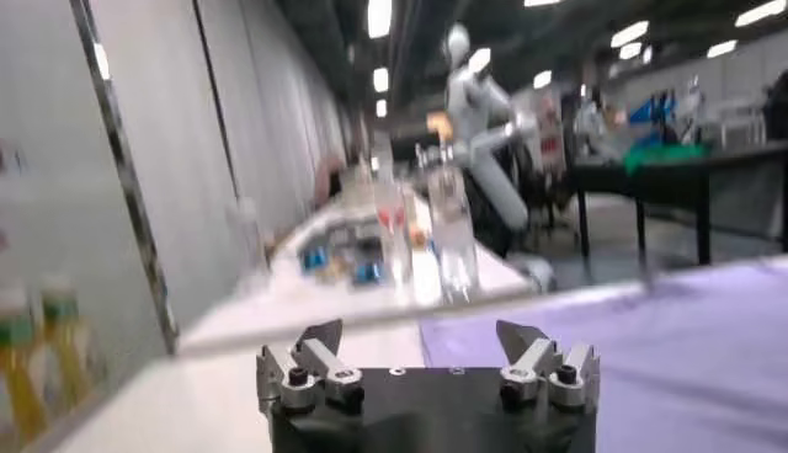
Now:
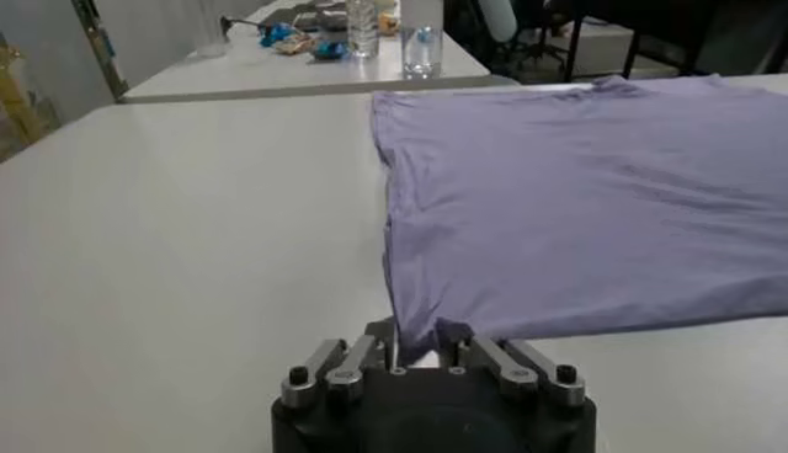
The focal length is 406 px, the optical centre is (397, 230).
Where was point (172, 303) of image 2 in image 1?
out of view
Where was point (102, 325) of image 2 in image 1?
out of view
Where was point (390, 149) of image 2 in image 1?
hidden
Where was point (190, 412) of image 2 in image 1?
out of view
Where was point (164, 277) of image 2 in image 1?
out of view
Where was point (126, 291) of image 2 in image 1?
out of view
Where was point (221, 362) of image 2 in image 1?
out of view
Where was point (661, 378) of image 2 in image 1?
out of view
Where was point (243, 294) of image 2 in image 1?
out of view
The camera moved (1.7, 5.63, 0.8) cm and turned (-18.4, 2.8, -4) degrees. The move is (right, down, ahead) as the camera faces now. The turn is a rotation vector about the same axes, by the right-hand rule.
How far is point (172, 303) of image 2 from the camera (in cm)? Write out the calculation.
Match in image 1: out of view, so can't triangulate
Depth ≈ 25.2 cm
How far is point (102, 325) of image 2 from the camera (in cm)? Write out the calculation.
Match in image 1: out of view, so can't triangulate
Depth ≈ 23.8 cm
